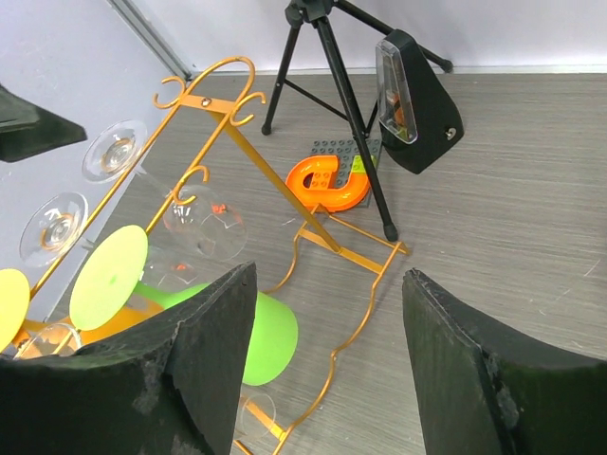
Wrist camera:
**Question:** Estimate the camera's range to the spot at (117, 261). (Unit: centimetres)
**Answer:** 29.1 cm

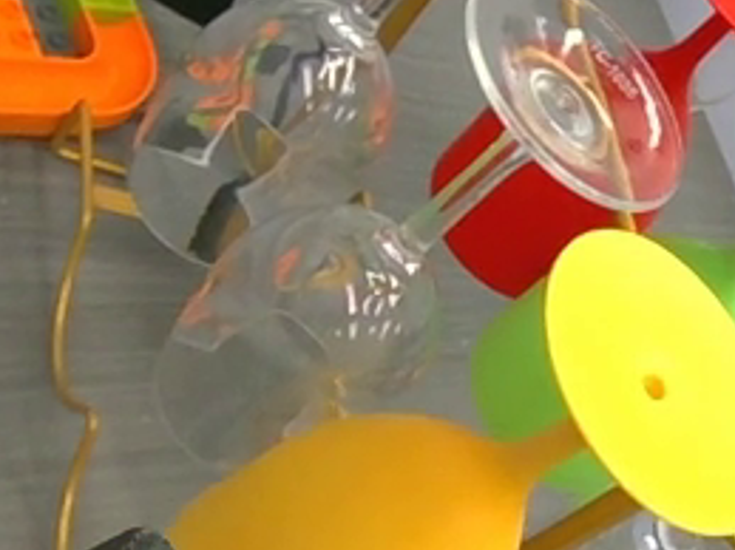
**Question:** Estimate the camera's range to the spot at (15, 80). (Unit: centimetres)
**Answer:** 61.9 cm

